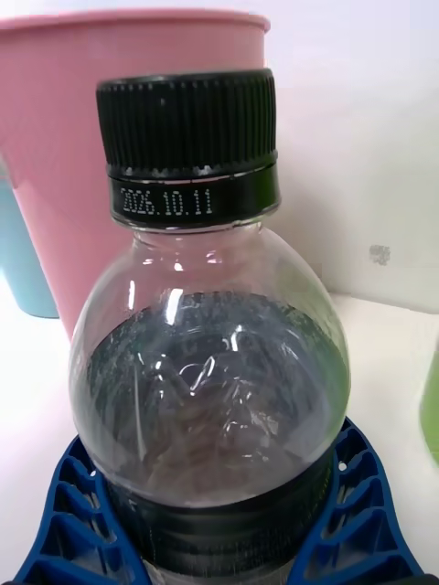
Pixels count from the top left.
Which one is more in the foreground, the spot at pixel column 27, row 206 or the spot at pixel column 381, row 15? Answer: The spot at pixel column 27, row 206.
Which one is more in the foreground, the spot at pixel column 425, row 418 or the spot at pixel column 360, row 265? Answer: The spot at pixel column 425, row 418.
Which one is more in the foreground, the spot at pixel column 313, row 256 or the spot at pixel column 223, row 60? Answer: The spot at pixel column 223, row 60.
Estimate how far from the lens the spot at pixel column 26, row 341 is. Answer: 33.7 cm.
